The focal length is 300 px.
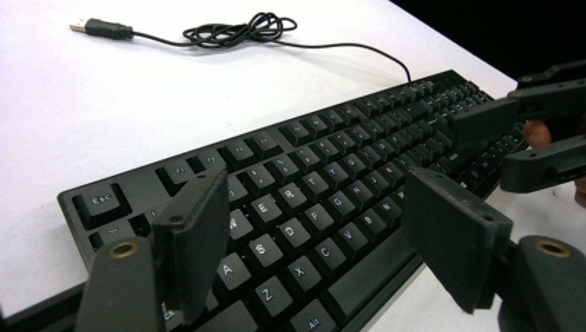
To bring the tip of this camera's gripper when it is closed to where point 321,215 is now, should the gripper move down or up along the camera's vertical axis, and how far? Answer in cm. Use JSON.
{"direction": "down", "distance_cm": 2.0}

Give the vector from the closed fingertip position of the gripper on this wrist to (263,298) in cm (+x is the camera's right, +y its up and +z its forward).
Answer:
(-2.3, -5.0, 1.7)

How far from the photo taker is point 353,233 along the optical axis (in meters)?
0.17

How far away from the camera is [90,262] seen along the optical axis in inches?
4.80

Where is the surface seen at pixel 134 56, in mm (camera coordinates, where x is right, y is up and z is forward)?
(-132, 92, 249)

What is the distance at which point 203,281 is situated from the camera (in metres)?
0.08

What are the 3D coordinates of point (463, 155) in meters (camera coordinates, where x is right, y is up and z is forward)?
(0.146, 0.009, 0.256)

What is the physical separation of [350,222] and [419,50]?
1.243ft

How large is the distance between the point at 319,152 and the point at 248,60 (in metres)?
0.15

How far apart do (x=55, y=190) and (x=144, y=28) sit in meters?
0.19

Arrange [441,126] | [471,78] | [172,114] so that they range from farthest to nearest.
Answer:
[471,78] > [441,126] > [172,114]

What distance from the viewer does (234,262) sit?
0.447 ft

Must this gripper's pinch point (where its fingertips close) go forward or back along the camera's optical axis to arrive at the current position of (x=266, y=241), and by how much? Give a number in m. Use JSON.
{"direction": "forward", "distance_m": 0.034}

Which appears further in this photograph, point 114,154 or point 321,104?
point 321,104

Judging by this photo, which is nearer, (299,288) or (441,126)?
(299,288)

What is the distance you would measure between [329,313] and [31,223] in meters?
0.15

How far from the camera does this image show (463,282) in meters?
0.07

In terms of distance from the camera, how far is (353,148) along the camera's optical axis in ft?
0.71

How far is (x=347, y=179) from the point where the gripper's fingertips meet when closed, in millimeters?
84

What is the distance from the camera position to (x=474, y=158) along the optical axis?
265mm

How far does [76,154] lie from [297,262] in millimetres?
141

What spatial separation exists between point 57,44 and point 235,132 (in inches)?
6.15

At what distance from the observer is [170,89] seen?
23.4cm

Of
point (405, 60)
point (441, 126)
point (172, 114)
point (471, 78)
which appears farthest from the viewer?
point (471, 78)

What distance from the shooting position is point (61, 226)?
0.14m

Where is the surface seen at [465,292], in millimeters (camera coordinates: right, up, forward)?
(42, -31, 73)

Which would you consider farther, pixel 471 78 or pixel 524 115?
pixel 471 78
